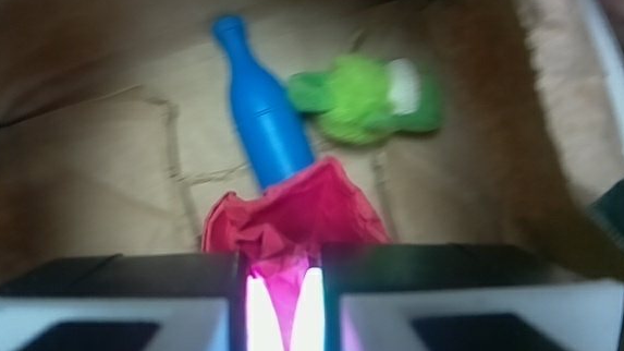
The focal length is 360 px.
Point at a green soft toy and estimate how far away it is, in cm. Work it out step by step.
Position in the image: (367, 99)
Opposite edges: (298, 110), (437, 83)
Size in pixels = sqrt((437 - 298)^2 + (110 - 83)^2) = 142 px
Actual size: about 6.8 cm
Depth = focal length * actual size / size in pixels = 360 * 6.8 / 142 = 17.2 cm
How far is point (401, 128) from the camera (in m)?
0.172
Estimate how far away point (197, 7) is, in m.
0.186
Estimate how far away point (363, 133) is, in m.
0.168
